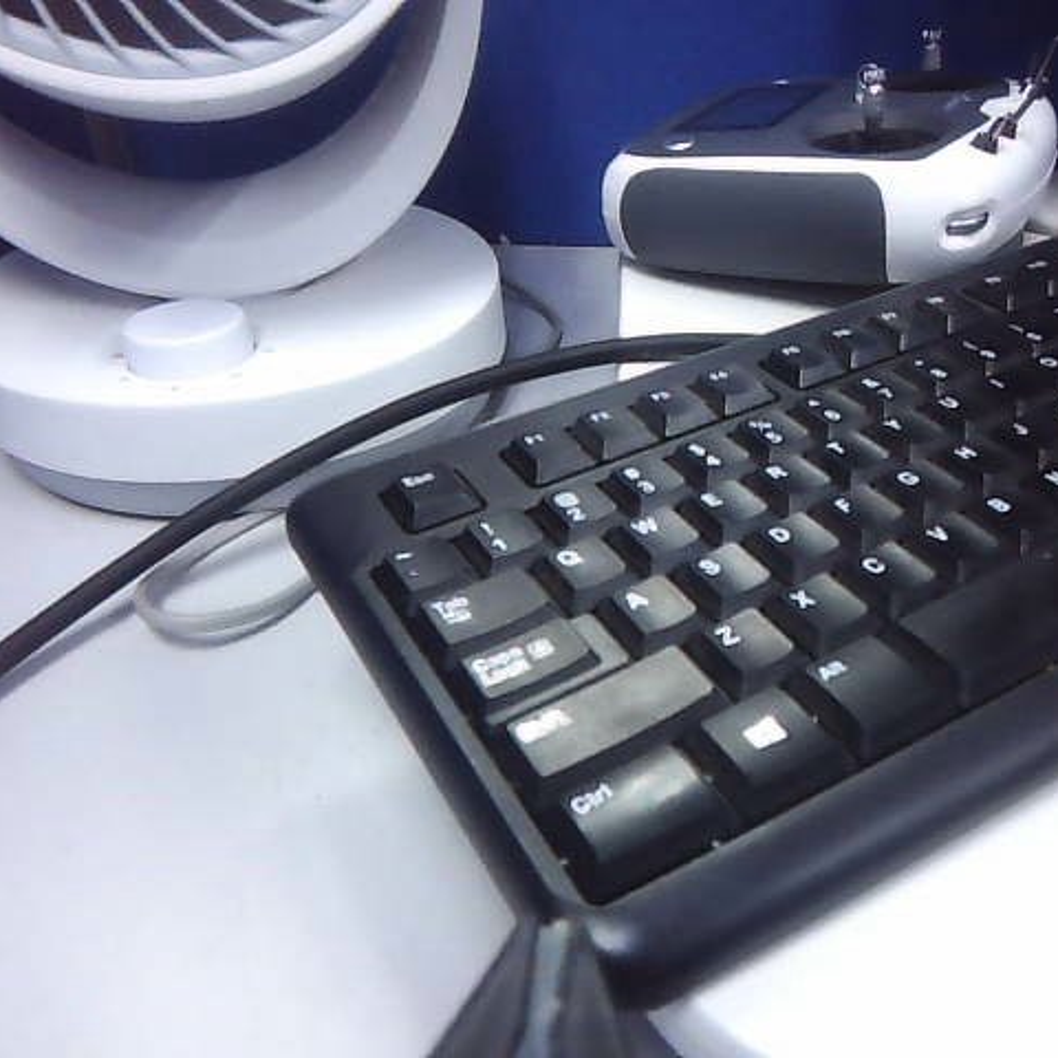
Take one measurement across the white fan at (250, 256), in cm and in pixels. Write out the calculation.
Physical span ≈ 18.4 cm
Opposite edges: (5, 256), (492, 256)
Apparent span = 492 - 5 = 487 px
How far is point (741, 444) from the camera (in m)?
0.25
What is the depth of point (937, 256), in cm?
33.4
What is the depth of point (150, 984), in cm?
21.2
